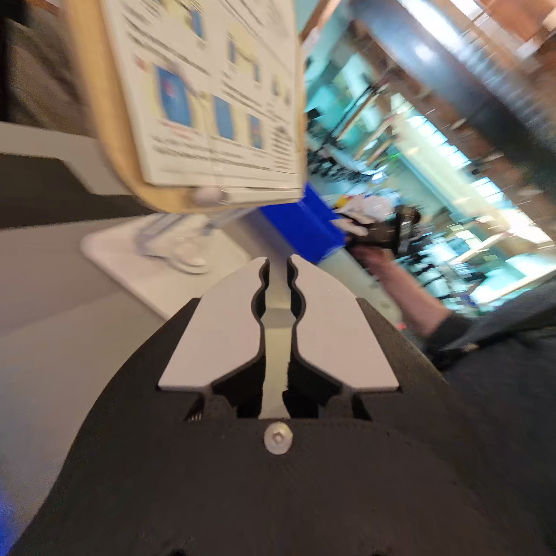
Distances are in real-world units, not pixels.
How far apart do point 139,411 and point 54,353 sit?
0.231 metres

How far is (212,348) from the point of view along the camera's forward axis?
0.073 m

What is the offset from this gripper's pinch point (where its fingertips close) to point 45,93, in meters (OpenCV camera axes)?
(-1.840, -1.455, 1.706)

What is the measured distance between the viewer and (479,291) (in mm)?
4616

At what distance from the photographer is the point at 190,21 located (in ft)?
0.578

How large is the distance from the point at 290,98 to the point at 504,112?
4447 mm

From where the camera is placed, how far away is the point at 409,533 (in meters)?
0.038

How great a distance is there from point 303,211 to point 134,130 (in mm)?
471

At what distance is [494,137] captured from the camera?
319.8 centimetres

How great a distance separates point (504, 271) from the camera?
4.830 meters

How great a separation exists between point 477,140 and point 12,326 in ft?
22.706

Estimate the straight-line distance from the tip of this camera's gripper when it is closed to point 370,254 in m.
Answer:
0.514

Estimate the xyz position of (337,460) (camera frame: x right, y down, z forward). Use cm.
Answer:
(1.2, 3.6, 4.6)

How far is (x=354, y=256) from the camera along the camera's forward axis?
0.630m

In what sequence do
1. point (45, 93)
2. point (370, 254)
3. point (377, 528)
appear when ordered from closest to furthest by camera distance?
point (377, 528), point (370, 254), point (45, 93)

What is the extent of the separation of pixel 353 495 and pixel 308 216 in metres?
0.579

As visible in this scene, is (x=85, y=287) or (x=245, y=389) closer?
(x=245, y=389)

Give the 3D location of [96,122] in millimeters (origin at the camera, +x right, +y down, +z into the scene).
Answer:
(-105, -90, 134)

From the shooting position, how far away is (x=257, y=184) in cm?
27.7

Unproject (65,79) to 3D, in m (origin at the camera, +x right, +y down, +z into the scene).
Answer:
(-1.919, -1.788, 2.101)

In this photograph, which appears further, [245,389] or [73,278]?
[73,278]

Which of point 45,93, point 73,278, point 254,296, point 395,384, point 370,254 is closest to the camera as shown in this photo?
point 395,384

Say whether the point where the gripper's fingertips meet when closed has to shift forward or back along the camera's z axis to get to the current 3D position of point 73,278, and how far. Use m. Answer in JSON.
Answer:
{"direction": "forward", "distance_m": 0.115}

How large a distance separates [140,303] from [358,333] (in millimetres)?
287

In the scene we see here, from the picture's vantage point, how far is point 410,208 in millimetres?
498

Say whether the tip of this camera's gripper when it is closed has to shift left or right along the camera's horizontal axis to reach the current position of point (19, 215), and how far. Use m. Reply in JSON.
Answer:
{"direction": "left", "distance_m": 0.290}

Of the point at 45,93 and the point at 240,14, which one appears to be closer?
the point at 240,14
